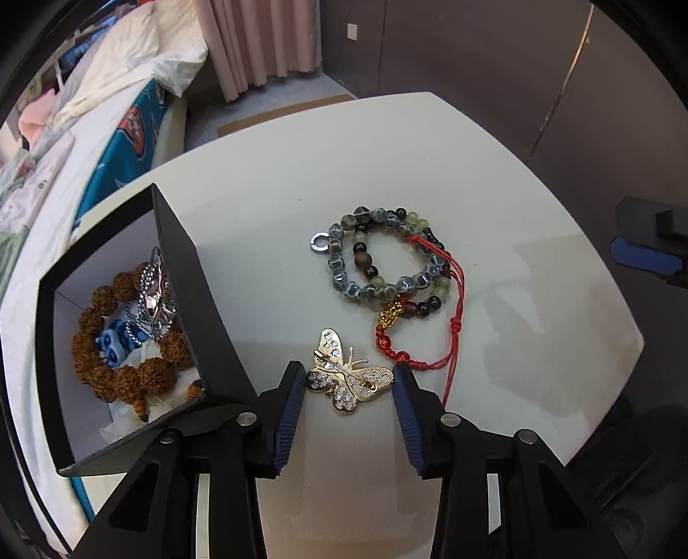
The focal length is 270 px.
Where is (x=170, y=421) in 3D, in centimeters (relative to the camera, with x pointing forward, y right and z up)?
(6.2, -5.5, -4.3)

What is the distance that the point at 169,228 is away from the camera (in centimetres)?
10.6

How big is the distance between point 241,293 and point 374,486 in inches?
4.76

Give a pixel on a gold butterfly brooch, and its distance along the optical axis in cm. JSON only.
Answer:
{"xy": [348, 376], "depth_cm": 12.0}

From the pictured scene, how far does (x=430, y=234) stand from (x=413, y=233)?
0.012m

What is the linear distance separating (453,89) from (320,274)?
0.796 metres

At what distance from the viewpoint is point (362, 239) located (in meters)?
0.156

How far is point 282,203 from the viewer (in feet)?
0.570

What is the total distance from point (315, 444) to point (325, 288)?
80 millimetres

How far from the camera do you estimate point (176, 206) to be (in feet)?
0.582

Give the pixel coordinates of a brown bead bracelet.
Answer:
(128, 371)

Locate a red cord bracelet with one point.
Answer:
[437, 319]

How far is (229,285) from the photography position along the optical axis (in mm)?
145

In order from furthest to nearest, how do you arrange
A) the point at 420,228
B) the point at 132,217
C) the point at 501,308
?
the point at 420,228, the point at 501,308, the point at 132,217

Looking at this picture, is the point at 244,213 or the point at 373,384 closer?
the point at 373,384

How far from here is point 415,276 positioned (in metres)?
0.139

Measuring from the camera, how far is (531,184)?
7.35 inches

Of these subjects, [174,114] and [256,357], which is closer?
[256,357]

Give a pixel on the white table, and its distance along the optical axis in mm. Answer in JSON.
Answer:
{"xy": [498, 193], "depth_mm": 180}

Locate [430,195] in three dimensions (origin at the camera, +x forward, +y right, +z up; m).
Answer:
(0.177, 0.061, 0.061)

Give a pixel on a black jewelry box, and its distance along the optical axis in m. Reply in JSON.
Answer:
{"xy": [141, 328], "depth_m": 0.120}

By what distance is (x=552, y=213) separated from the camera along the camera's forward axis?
0.562ft
